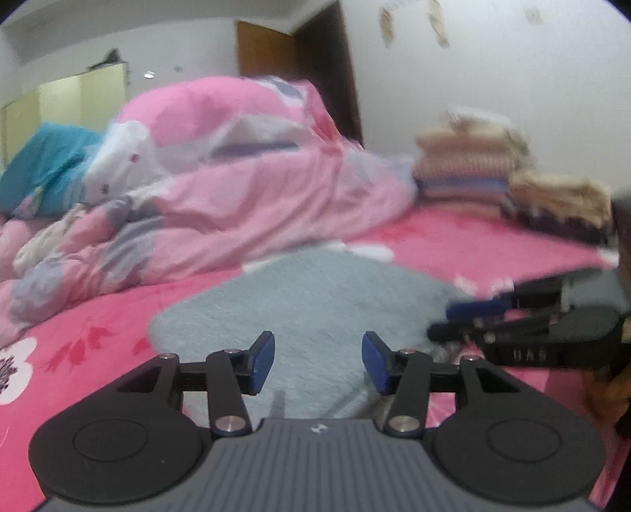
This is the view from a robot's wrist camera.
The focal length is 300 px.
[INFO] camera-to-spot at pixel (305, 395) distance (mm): 174
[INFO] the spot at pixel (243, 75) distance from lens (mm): 2077
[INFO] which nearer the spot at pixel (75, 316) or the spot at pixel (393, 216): spot at pixel (75, 316)
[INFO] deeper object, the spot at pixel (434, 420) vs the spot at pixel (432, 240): spot at pixel (432, 240)
